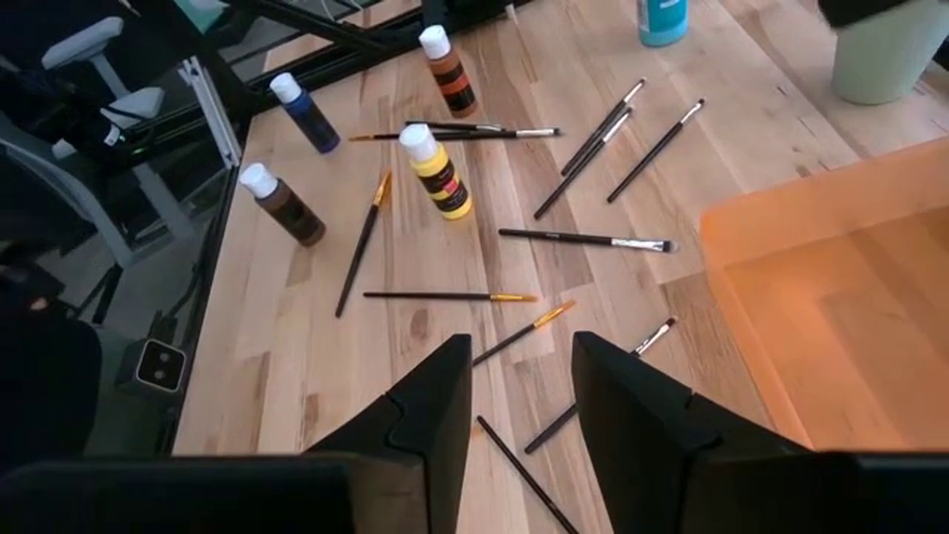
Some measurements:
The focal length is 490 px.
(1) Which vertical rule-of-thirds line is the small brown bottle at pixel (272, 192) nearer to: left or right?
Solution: left
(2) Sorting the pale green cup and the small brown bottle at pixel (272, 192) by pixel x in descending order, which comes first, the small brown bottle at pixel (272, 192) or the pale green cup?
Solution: the pale green cup
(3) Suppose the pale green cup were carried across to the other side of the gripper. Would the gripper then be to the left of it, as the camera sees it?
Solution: no
